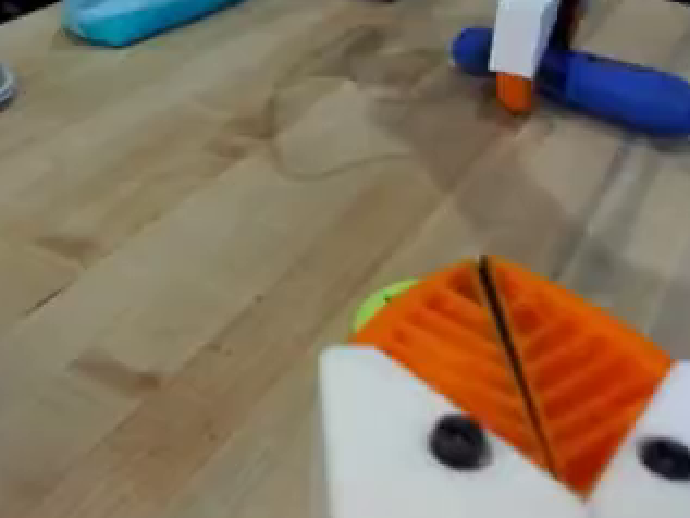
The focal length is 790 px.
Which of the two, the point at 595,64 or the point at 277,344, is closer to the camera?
the point at 277,344

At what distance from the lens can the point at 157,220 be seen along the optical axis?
0.486m

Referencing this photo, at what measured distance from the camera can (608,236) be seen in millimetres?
518

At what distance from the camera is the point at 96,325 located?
0.408 metres

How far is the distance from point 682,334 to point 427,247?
14.7cm

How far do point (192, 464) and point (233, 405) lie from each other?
0.039 metres

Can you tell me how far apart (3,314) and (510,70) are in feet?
1.292

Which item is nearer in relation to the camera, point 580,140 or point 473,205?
point 473,205

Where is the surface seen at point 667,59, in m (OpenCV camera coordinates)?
(0.295, -0.183, 0.755)

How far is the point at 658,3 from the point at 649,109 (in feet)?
1.106

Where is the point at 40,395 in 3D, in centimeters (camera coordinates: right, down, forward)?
(-14.5, 6.5, 36.7)

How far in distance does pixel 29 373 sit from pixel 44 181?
17.4 cm

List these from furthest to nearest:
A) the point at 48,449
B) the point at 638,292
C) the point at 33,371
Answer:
the point at 638,292 → the point at 33,371 → the point at 48,449

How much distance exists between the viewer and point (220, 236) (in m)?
0.480

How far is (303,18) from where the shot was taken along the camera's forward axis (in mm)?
765

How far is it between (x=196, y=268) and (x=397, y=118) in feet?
0.776

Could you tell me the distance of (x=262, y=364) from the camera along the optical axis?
39.7 centimetres

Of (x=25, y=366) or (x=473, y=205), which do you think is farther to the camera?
(x=473, y=205)

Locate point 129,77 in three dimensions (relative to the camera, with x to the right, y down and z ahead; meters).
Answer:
(-0.177, -0.149, 0.638)

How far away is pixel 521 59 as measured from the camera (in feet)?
1.940

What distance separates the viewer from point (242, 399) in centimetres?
37.7

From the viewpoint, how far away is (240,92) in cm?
63.3

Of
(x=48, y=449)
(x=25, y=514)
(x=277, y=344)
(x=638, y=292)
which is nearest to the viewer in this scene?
(x=25, y=514)
